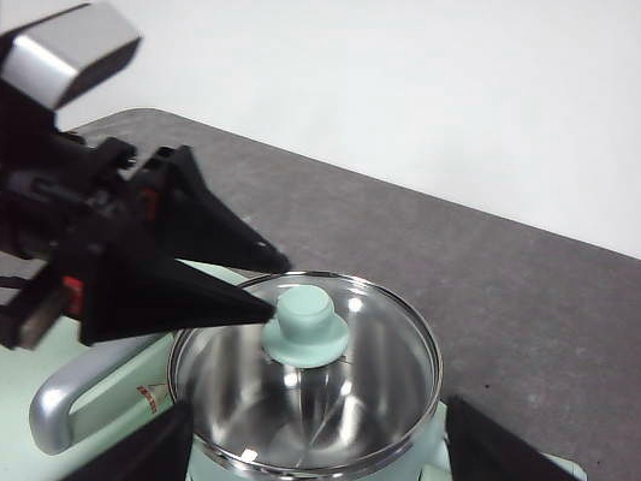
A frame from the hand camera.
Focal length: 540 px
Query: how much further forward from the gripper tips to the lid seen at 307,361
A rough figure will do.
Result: ~15 cm
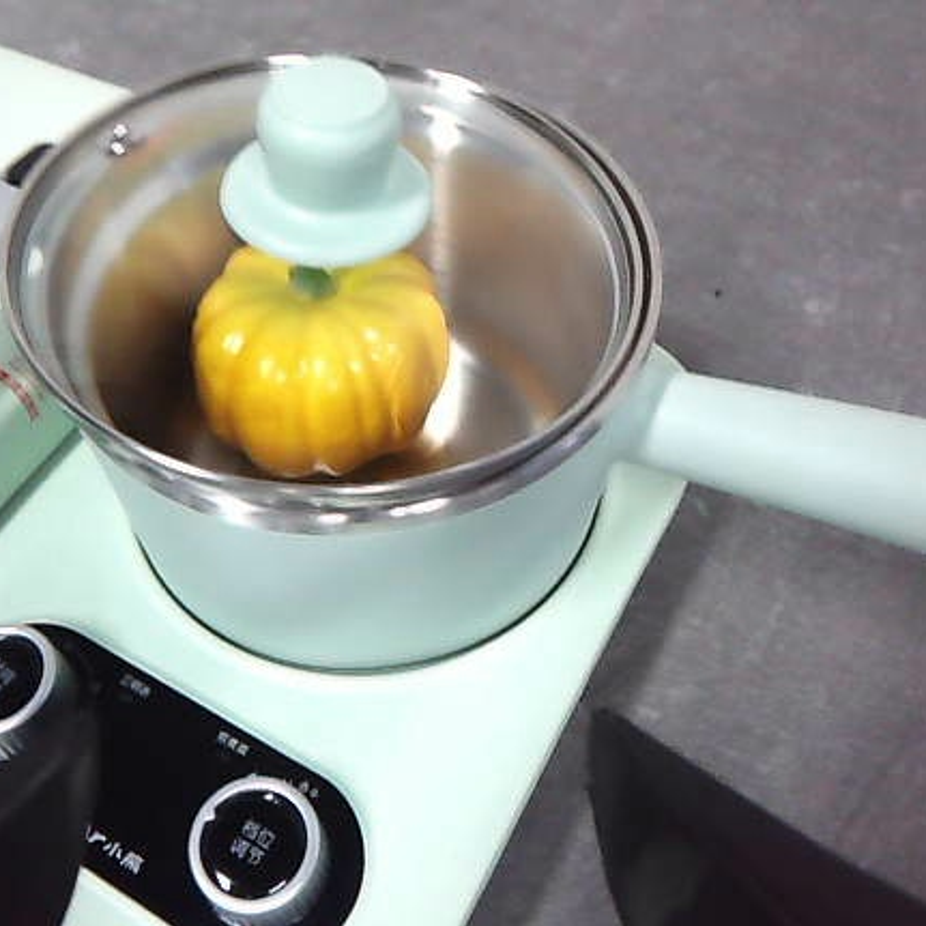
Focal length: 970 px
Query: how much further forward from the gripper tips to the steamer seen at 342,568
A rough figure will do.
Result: ~10 cm
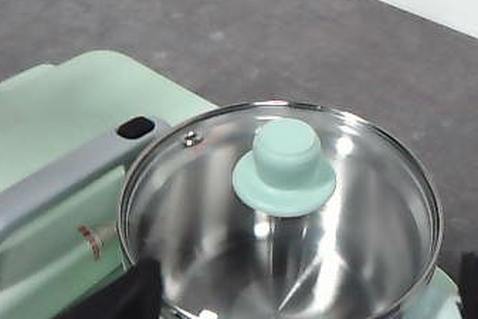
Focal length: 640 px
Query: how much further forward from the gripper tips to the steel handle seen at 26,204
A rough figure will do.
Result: ~18 cm
